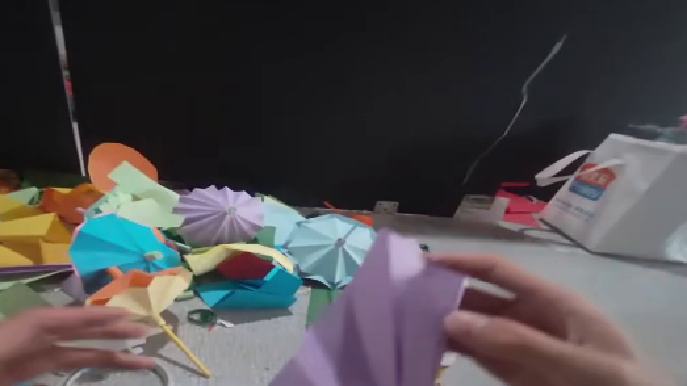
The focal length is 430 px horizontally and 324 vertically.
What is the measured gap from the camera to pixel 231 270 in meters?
0.50

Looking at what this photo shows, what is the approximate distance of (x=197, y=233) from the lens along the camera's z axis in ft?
1.72

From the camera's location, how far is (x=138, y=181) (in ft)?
1.81

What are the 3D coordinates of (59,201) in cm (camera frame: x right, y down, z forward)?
(-35.9, 0.9, 50.7)

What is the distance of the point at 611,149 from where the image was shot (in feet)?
3.01

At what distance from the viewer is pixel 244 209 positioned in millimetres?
581

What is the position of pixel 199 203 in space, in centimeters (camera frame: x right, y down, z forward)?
(-18.6, 1.6, 53.9)

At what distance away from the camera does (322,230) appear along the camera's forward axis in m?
0.56

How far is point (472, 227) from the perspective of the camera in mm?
939

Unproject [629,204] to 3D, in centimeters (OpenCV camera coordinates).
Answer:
(51.6, 3.7, 87.4)

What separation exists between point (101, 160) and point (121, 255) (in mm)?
340

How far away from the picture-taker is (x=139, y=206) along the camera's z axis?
51.4 cm

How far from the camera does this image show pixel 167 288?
1.148ft
